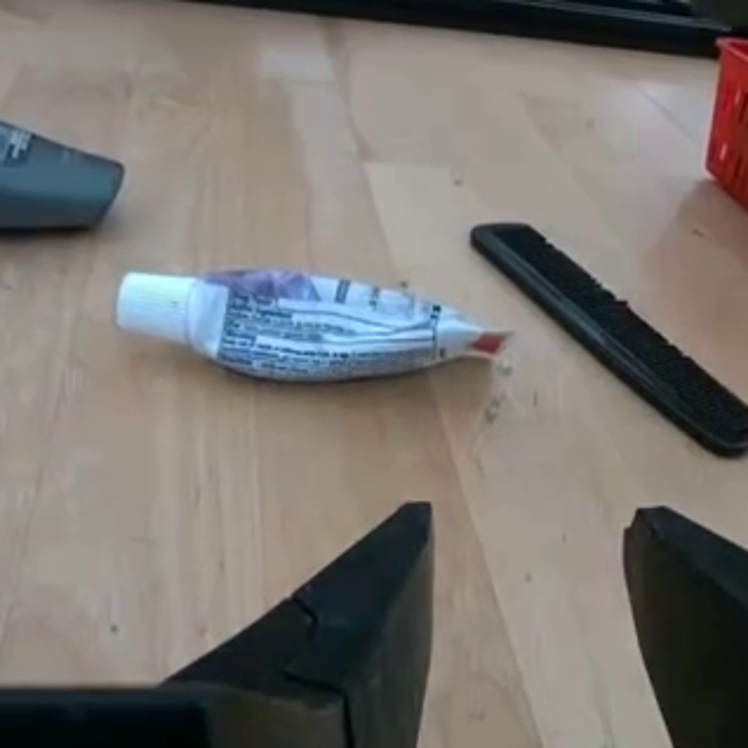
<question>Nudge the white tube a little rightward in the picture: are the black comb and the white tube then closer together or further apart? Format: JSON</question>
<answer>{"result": "closer together"}</answer>
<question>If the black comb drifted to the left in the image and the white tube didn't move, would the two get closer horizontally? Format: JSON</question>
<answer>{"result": "yes"}</answer>
